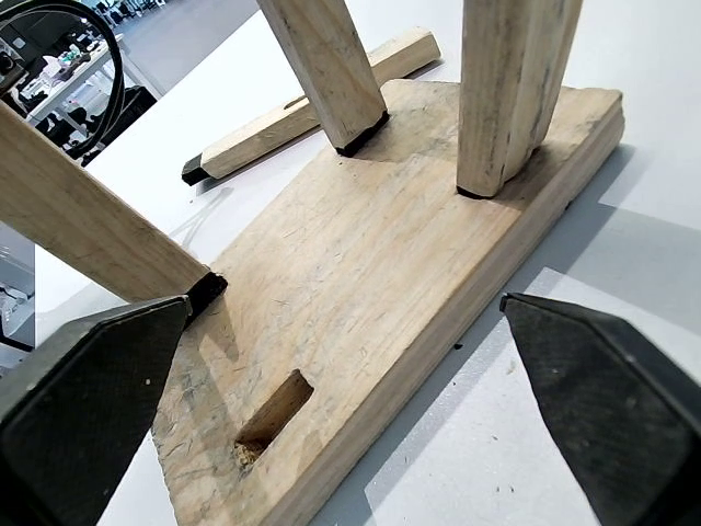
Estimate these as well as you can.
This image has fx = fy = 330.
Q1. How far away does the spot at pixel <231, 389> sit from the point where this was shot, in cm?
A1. 13.8 cm

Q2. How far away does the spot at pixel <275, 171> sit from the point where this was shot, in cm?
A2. 27.7 cm

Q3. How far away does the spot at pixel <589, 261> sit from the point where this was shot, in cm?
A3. 12.6 cm

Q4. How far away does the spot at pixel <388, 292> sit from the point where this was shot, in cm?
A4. 12.8 cm

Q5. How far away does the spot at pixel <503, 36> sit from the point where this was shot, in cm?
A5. 9.2 cm

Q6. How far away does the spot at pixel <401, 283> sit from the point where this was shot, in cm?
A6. 12.7 cm

